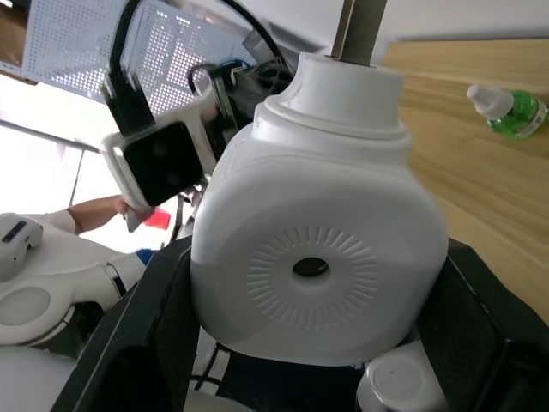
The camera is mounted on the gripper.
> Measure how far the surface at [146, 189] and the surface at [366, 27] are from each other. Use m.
0.136m
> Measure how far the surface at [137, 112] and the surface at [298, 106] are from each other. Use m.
0.132m
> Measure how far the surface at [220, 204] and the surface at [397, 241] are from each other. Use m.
0.037m
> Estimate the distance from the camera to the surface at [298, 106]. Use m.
0.071m
